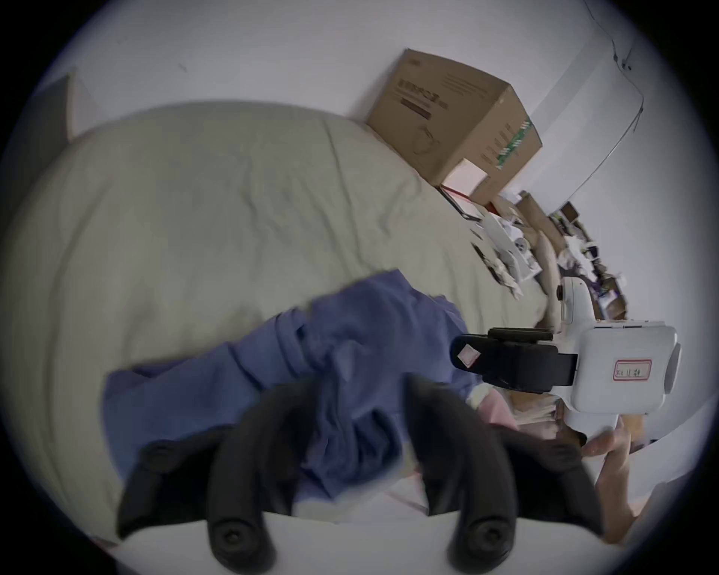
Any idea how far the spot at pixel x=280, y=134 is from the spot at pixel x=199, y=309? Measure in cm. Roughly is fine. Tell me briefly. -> roughly 52 cm
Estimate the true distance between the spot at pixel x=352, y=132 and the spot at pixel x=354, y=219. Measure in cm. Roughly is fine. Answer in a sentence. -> It comes to 58 cm.
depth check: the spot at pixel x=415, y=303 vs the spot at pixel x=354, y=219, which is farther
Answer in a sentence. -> The spot at pixel x=354, y=219 lies farther out.
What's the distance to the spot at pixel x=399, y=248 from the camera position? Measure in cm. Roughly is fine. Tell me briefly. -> About 37 cm.
